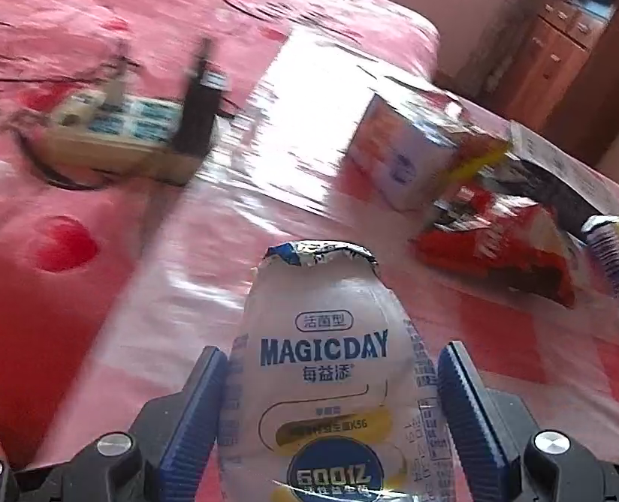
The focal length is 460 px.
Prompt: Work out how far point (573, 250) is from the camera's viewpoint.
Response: about 309mm

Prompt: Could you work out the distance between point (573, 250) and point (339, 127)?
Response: about 209mm

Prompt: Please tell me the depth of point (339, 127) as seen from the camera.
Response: about 362mm

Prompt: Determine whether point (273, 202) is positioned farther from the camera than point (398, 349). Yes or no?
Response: yes

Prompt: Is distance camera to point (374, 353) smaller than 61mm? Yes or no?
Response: no

